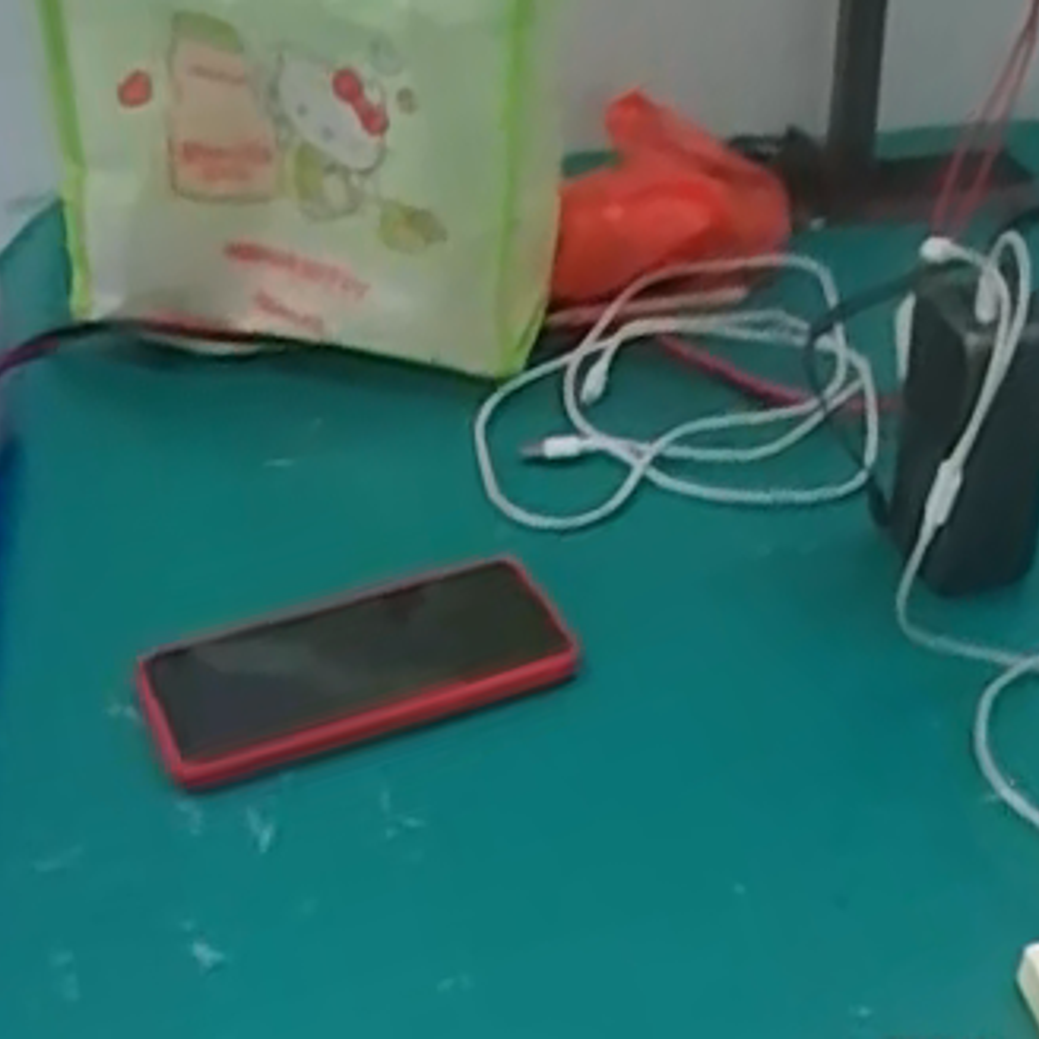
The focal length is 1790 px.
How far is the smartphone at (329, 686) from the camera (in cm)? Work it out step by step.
Edge pixels: (149, 734), (562, 616)
Real span parallel to the image plane: about 17.7 cm
Apparent span = sqrt((562 - 149)^2 + (734 - 616)^2) = 430 px
Depth = focal length * real span / apparent span = 1790 * 17.7 / 430 = 73.7 cm
